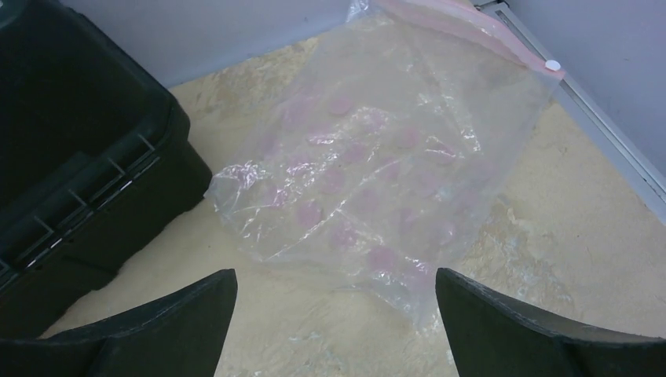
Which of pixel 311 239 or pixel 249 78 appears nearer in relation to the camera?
pixel 311 239

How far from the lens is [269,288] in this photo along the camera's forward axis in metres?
0.302

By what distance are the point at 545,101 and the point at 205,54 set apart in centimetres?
39.1

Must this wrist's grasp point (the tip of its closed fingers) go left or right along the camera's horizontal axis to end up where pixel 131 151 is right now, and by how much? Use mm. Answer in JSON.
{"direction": "left", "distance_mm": 140}

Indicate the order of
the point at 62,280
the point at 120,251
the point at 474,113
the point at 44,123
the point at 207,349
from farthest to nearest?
1. the point at 474,113
2. the point at 120,251
3. the point at 62,280
4. the point at 44,123
5. the point at 207,349

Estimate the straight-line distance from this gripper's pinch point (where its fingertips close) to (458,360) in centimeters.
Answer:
5.7

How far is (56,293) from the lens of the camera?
278 millimetres

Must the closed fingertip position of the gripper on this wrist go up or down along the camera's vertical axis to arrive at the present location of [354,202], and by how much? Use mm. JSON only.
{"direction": "up", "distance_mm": 27}

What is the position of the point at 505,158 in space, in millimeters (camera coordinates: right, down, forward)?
(163, -34, 332)

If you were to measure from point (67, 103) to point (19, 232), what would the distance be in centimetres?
8.9

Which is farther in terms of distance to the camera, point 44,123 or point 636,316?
point 636,316

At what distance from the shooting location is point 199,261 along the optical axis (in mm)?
319

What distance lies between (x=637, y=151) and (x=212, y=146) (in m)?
0.442

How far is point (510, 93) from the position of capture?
14.31 inches

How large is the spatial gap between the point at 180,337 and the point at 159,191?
222mm

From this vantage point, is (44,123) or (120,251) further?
(120,251)

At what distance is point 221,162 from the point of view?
1.181 feet

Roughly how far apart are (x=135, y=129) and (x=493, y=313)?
0.240m

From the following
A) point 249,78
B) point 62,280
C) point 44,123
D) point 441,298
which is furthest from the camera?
point 249,78

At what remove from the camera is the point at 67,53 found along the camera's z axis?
18.4 centimetres

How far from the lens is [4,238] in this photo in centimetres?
20.7

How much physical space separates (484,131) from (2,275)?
1.309 ft

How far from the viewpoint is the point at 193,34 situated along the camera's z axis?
0.389m

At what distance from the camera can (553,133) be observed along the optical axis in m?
0.339

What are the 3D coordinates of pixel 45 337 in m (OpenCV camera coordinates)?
(-0.261, 0.129, 0.300)

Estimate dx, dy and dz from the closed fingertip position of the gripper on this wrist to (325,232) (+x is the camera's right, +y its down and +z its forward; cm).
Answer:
(-1.0, 0.1, 17.2)

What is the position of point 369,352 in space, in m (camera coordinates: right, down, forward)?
(0.025, 0.128, 0.273)
